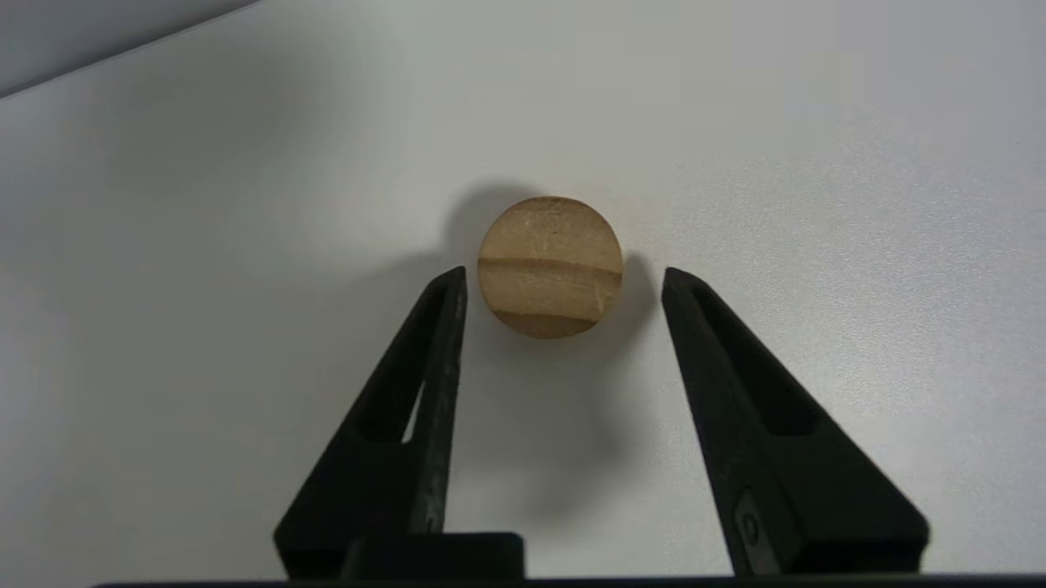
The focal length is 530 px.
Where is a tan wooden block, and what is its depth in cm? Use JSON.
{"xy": [550, 265], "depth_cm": 12.0}
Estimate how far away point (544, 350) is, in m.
0.146
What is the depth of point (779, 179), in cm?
14.0
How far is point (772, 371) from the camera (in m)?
0.089
